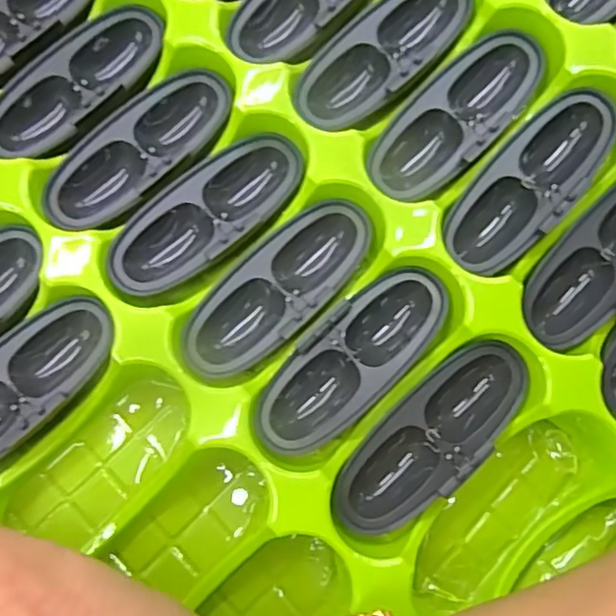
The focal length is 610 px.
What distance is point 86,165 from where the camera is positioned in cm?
19.0

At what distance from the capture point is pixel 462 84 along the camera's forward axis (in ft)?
0.63

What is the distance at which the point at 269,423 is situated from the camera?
176 millimetres

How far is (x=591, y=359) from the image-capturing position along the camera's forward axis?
6.77 inches

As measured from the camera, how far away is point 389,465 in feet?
0.58

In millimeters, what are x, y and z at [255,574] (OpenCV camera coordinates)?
(-16, 80, 184)

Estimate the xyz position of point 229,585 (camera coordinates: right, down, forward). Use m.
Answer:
(-0.023, 0.083, 0.183)

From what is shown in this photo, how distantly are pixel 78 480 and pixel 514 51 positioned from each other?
0.19m

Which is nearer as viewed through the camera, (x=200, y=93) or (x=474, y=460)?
(x=474, y=460)

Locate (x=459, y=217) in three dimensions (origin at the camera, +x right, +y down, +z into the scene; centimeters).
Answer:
(4.6, -2.8, 18.8)

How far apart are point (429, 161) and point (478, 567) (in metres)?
0.12

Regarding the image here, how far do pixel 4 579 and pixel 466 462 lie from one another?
11.6cm

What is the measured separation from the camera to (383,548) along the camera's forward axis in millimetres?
175

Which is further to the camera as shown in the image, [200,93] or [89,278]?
[200,93]

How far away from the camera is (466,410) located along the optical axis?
0.18 metres

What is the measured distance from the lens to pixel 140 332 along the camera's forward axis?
0.17 m

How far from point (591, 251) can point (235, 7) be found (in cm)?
13.4

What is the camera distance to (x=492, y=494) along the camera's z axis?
0.19 m

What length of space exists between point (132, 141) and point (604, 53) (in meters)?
0.14

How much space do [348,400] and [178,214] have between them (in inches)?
2.99
